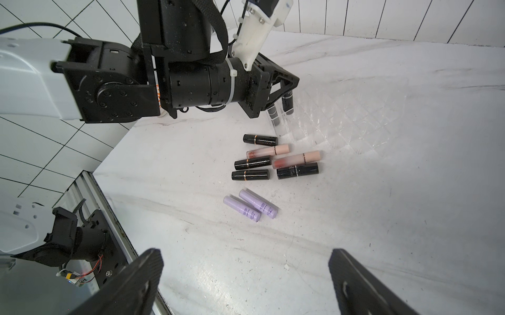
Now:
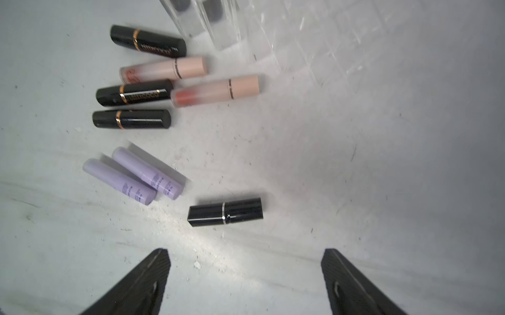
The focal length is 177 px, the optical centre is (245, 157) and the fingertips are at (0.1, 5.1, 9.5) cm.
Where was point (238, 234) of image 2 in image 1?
[314, 245]
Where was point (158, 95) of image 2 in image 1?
[265, 163]
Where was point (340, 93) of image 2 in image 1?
[372, 157]
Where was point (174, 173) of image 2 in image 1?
[271, 204]
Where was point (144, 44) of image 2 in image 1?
[258, 141]
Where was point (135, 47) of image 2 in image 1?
[253, 142]
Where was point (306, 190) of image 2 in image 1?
[360, 215]
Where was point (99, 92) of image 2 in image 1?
[236, 162]
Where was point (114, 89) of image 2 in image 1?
[243, 161]
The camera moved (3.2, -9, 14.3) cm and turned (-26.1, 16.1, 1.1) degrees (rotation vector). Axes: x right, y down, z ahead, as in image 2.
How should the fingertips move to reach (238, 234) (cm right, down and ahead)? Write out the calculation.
Match in image 1: (314, 245)
Lens distortion: small
Without the rotation = (314, 245) rotated by (26.1, -16.1, -1.1) degrees = (257, 155)
Parallax in y = 155 - 234 = -79 px
Pixels from centre = 155 - 157 = -2 px
Depth = (focal length · move down - pixels from centre · move ahead) / parallax = (177 · (-9) - (-2) · 14.3) / (-79) = (-1593 - (-28.6)) / (-79) = -1564.4 / (-79) = 19.8 cm
Right of the camera ≈ -0.8 cm
Down from the camera ≈ 8.0 cm
Offset = (right, down, depth) - fingertips = (-0.8, 8.0, 19.8) - (0.1, 5.1, 9.5) = (-0.9, 2.9, 10.3) cm
Between the fingers? no
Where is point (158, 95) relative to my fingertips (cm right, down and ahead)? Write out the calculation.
Match in image 1: (265, 163)
Lens distortion: small
Without the rotation = (265, 163) rotated by (26.1, -16.1, -1.1) degrees = (213, 77)
Parallax in x = 213 - 158 = 55 px
Pixels from centre = 213 - 245 = -32 px
Depth = (focal length · move right - pixels from centre · move ahead) / parallax = (177 · 3.2 - (-32) · 14.3) / 55 = (566.4 - (-457.6)) / 55 = 1024 / 55 = 18.6 cm
Right of the camera ≈ -9.1 cm
Down from the camera ≈ -6.1 cm
Offset = (right, down, depth) - fingertips = (-9.1, -6.1, 18.6) - (0.1, 5.1, 9.5) = (-9.2, -11.2, 9.1) cm
Between the fingers? no
